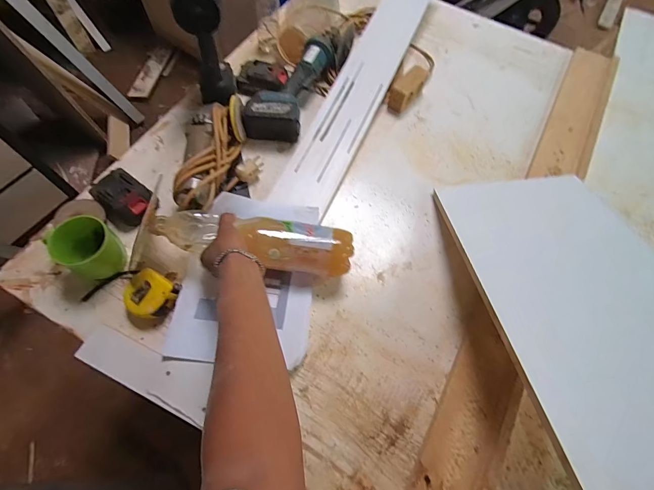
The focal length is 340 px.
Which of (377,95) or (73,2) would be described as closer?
(377,95)

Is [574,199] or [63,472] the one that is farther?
[63,472]

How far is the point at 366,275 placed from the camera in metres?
0.643

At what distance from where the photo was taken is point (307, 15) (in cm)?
86.7

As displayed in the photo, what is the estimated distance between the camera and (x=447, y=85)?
0.873 m

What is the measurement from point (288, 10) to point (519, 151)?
0.666 metres

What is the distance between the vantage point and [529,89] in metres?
0.895

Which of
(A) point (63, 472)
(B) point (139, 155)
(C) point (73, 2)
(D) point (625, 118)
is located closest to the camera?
(B) point (139, 155)

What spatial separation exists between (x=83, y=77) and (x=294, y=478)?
79.89 inches

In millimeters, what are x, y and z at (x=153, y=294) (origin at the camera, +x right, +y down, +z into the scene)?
(-282, 81, 554)

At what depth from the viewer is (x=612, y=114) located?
0.844m

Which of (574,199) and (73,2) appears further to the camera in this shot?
(73,2)

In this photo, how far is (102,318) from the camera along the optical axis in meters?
0.582

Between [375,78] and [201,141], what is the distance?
435 mm

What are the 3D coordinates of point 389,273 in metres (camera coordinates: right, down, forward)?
(0.119, 0.054, 0.649)

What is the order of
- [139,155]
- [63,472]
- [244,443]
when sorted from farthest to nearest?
[63,472] → [139,155] → [244,443]

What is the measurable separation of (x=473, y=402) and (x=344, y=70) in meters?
0.768

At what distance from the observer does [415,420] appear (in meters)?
0.545

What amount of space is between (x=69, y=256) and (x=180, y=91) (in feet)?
6.378

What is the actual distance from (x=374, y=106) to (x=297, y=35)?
27.0 cm

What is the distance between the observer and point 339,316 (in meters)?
0.607

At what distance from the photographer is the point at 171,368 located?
0.531m

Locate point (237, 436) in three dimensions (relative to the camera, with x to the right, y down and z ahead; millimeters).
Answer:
(-78, 168, 298)
